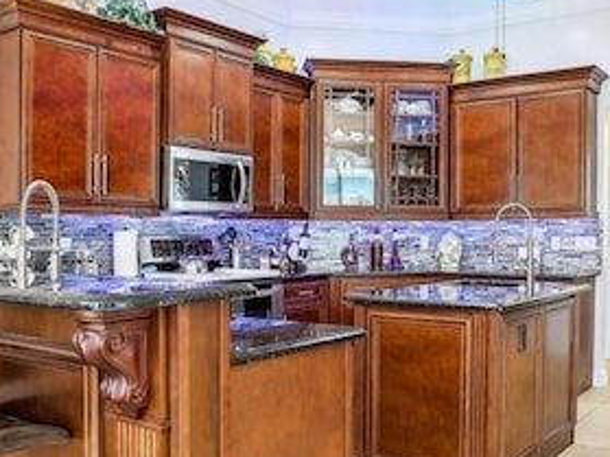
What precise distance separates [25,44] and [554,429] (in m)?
3.46

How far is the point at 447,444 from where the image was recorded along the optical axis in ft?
10.4

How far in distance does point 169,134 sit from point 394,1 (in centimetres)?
243

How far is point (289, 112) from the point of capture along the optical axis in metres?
5.60

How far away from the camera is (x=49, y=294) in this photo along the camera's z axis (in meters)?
1.51

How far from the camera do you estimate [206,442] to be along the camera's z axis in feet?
5.48

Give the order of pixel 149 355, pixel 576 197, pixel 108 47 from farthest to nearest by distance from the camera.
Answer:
pixel 576 197 > pixel 108 47 > pixel 149 355

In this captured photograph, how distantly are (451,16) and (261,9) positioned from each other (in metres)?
1.66

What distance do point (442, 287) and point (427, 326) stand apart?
82cm

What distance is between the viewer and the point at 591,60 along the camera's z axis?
551cm

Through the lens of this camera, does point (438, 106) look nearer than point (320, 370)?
No

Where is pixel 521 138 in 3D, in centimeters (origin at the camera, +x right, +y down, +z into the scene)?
(171, -71, 548)

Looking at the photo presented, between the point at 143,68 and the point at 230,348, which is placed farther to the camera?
the point at 143,68

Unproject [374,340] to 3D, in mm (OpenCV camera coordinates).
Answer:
(343, 538, 3383)

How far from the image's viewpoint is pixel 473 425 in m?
3.10

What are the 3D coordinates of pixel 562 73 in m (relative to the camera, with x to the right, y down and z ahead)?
(1.95, -1.17, 5.22)

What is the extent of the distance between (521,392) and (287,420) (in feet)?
5.93

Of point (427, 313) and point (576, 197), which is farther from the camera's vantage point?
point (576, 197)

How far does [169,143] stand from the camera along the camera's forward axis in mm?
4445

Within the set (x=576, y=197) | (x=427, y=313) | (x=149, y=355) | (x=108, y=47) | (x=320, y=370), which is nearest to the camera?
(x=149, y=355)

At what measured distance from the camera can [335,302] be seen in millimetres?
5236

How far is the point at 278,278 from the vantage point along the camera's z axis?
478 centimetres

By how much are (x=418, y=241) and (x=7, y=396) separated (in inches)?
181
